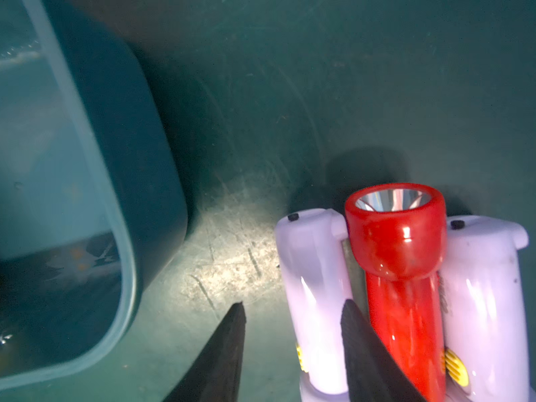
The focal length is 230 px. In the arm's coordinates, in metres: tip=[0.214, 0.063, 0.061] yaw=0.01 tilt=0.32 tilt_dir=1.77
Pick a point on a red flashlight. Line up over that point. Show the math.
Red flashlight: at (395, 214)
Spot straight below the gripper: (290, 281)
Offset right in the image: about 0.046 m
Offset up in the image: about 0.041 m
Image right, in the arm's axes = (cos(yaw), sin(yaw)) = (cos(0.01), sin(0.01)) = (1.000, 0.010)
Image up, in the arm's axes = (-sin(yaw), cos(yaw)) = (-0.010, 1.000)
Move = offset right * image right + offset up * image up = 0.046 * (1.000, 0.010) + 0.041 * (-0.010, 1.000) = (0.046, 0.041) m
Goal = tip + move = (0.214, 0.063) + (0.046, 0.041) = (0.260, 0.104) m
Length of the move = sqrt(0.046^2 + 0.041^2) = 0.062 m
Lined up already (within 0.02 m)? 0.062 >= 0.02, so no
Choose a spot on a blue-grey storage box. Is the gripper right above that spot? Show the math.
Blue-grey storage box: at (75, 207)
Spot straight below the gripper: (290, 281)
Offset right in the image: about -0.149 m
Offset up in the image: about 0.030 m
Image right, in the arm's axes = (cos(yaw), sin(yaw)) = (cos(0.01), sin(0.01)) = (1.000, 0.010)
Image up, in the arm's axes = (-sin(yaw), cos(yaw)) = (-0.010, 1.000)
Move = offset right * image right + offset up * image up = -0.149 * (1.000, 0.010) + 0.030 * (-0.010, 1.000) = (-0.149, 0.029) m
Goal = tip + move = (0.214, 0.063) + (-0.149, 0.029) = (0.065, 0.092) m
Length of the move = sqrt((-0.149)^2 + 0.029^2) = 0.152 m
Lined up (within 0.02 m)? 0.152 >= 0.02, so no
